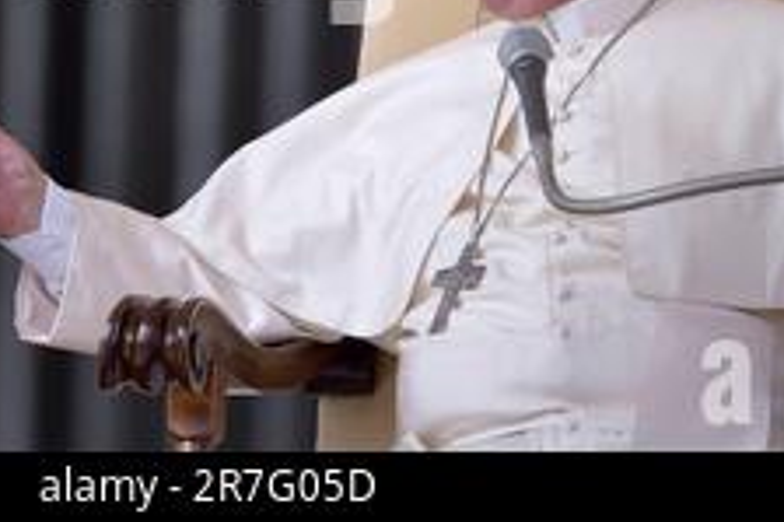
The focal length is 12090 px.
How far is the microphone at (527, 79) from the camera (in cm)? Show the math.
Edge pixels: (531, 25), (531, 139)
Physical span parallel to the image plane: about 11.0 cm
Apparent span = 139 - 25 = 114 px
Depth = focal length * physical span / apparent span = 12090 * 11.0 / 114 = 1166.6 cm
